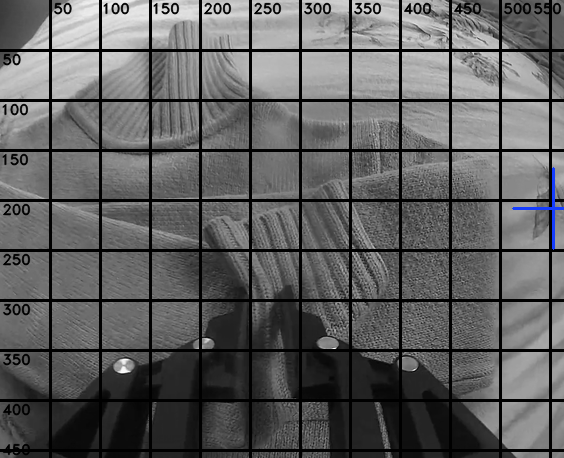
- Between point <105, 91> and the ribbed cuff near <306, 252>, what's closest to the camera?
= ribbed cuff near <306, 252>
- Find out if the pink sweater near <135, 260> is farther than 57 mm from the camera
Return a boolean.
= true
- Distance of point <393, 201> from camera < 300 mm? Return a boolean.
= true
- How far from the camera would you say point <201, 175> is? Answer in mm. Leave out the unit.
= 146
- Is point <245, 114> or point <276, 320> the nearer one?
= point <276, 320>
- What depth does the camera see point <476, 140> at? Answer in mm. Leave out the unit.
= 156
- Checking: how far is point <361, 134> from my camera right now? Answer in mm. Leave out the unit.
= 156
